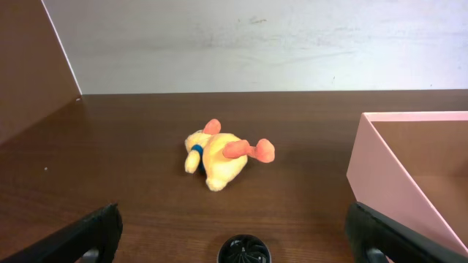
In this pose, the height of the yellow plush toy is 7.0cm.
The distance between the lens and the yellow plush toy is 31.5cm.
